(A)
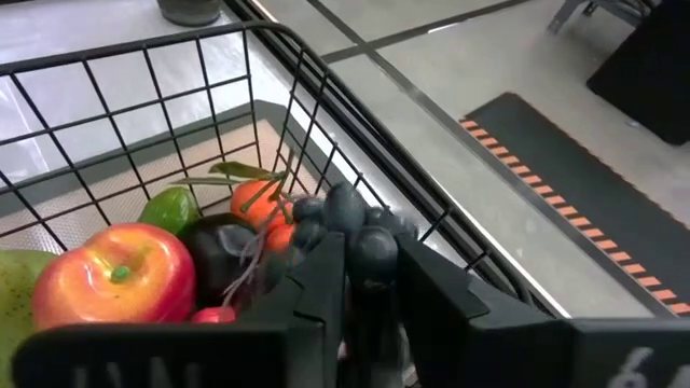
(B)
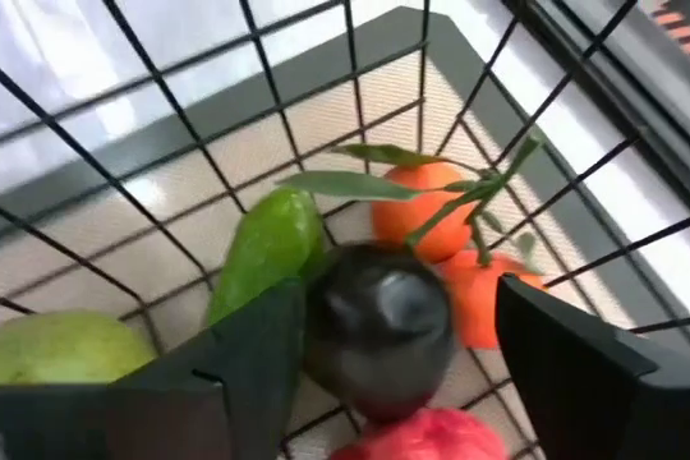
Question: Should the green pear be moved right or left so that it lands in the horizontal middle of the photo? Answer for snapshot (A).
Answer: right

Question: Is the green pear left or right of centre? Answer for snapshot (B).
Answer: left

